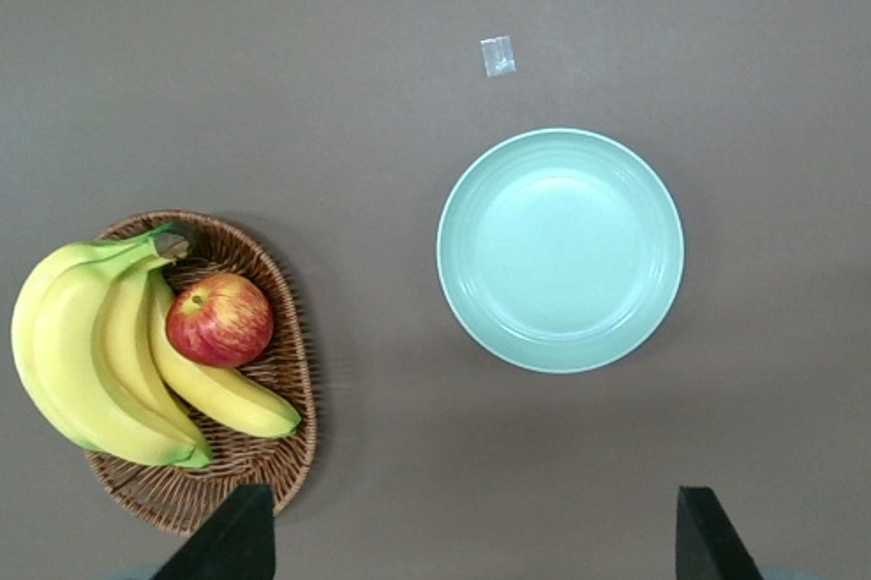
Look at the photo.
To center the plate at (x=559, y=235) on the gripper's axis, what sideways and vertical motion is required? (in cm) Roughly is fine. 4 to the right, 3 up
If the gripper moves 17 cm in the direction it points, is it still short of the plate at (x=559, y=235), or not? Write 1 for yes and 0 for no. 1
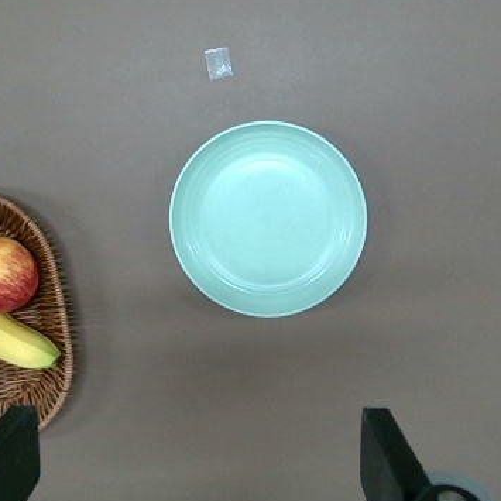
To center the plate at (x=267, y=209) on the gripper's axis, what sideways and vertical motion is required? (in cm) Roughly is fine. 4 to the right, 3 up
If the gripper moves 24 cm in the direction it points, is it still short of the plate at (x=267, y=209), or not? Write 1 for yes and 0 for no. 1
